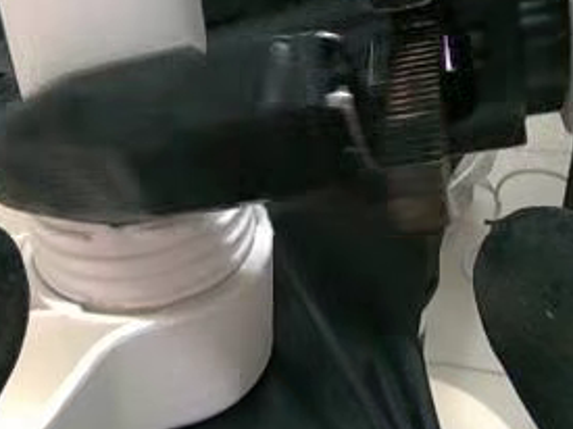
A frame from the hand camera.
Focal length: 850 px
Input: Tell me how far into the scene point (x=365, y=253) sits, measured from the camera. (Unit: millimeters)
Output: 221 millimeters.
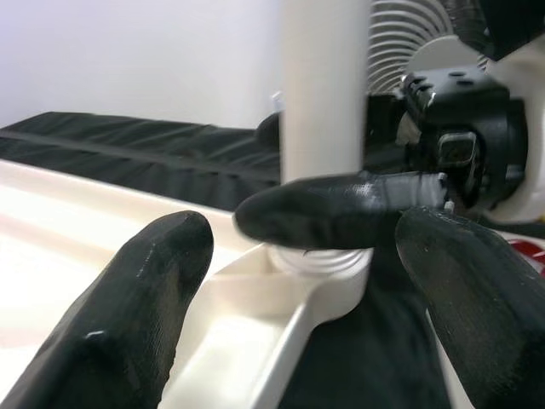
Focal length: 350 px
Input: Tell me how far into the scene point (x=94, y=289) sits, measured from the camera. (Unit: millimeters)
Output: 62 millimeters.
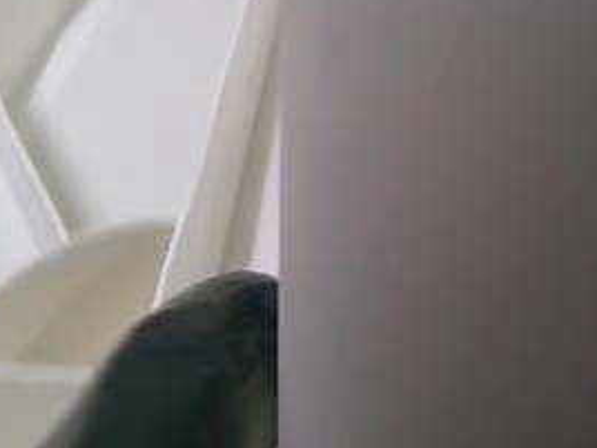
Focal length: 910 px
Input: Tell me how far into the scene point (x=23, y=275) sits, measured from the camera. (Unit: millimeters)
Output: 146 millimeters.
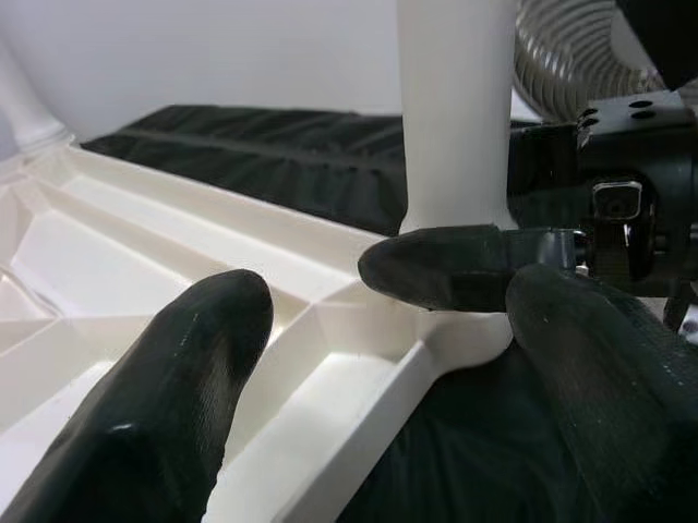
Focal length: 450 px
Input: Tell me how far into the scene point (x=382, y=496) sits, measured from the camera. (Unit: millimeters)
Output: 149 millimeters.
